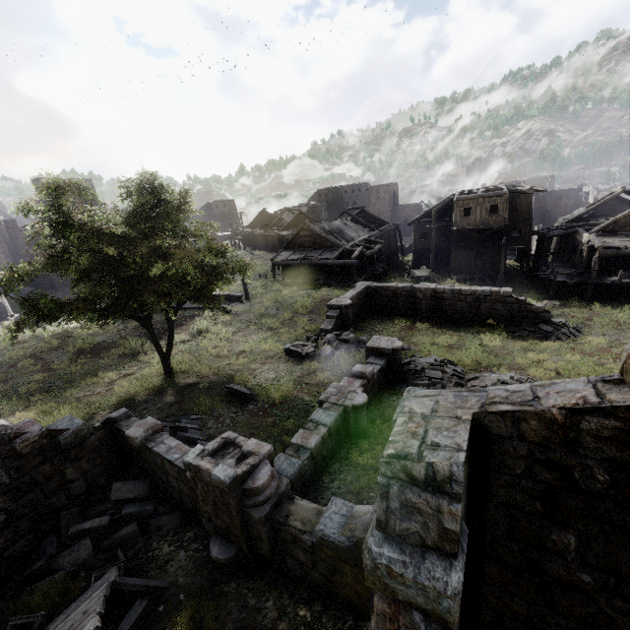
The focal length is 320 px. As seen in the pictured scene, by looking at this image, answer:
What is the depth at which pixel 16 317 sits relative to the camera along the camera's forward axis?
27.0 m

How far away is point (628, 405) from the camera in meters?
2.67

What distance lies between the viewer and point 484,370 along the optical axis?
15875 mm

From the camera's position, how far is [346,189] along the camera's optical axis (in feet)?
250

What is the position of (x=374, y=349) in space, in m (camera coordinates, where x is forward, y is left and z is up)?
(15.05, -2.84, -1.67)

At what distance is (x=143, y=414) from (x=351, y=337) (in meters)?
11.6

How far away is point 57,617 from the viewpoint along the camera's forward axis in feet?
20.0

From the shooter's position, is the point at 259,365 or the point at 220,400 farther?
the point at 259,365

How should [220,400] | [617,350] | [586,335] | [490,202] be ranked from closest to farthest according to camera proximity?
1. [220,400]
2. [617,350]
3. [586,335]
4. [490,202]

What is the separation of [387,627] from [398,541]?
874mm

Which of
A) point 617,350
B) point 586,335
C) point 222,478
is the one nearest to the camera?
point 222,478

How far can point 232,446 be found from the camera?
7.40m

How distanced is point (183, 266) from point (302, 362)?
8.12 meters

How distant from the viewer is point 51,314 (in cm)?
1260

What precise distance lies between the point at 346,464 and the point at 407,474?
7.98 meters

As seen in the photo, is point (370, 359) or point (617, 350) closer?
point (370, 359)

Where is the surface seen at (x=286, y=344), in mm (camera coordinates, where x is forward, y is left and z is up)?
(19828, 1766, -1828)

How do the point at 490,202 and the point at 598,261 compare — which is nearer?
the point at 598,261

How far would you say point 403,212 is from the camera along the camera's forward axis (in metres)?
63.7

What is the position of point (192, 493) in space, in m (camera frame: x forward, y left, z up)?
(7.92, 3.08, -4.49)

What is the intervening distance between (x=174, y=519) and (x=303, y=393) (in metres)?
7.14

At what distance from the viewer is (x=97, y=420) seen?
41.8ft

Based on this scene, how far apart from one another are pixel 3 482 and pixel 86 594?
3.17 meters
